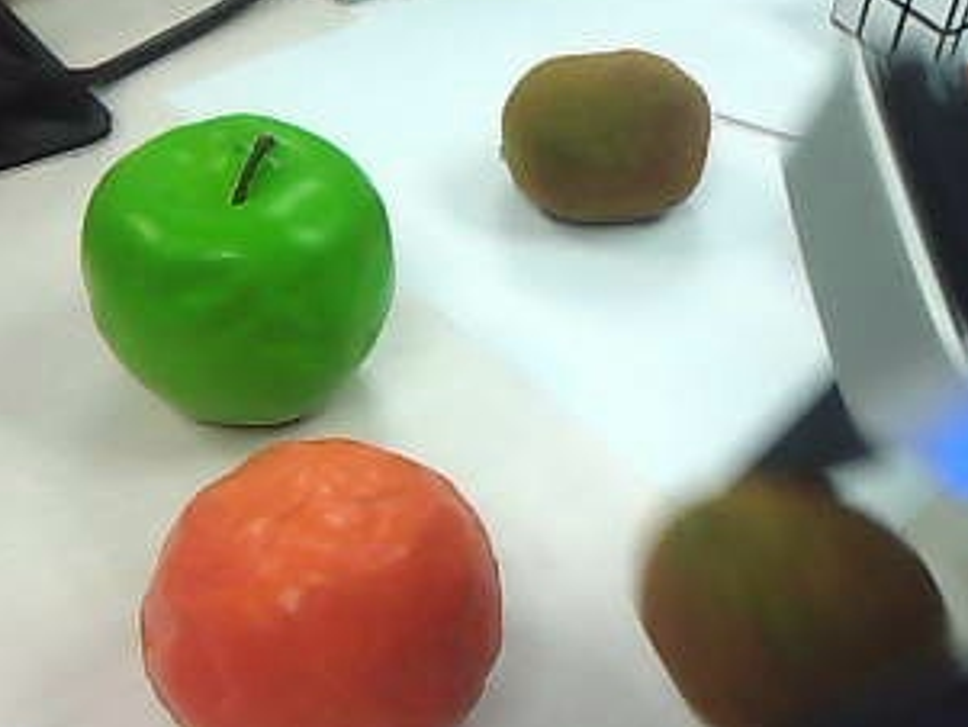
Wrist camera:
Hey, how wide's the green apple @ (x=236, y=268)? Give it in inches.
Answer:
3.1
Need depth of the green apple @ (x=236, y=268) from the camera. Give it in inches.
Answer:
14.3
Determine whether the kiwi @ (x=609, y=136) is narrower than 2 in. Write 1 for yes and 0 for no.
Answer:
0
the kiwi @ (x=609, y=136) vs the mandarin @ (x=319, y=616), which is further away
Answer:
kiwi
